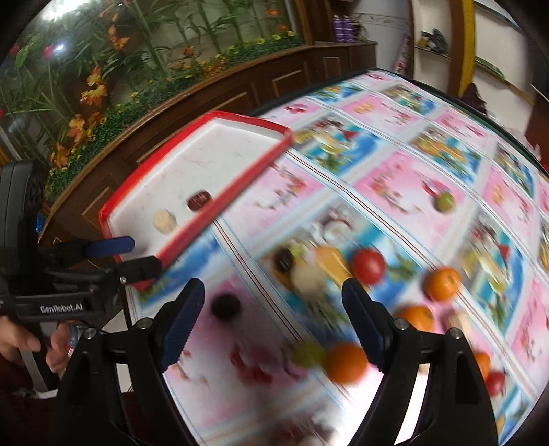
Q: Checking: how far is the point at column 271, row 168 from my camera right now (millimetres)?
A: 295
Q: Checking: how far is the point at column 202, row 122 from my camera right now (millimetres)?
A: 371
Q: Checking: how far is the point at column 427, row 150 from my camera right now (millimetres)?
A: 254
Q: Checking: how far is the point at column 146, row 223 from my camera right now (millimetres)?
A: 275
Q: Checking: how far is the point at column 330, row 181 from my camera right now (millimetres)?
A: 256
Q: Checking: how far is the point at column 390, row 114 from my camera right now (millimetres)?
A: 323
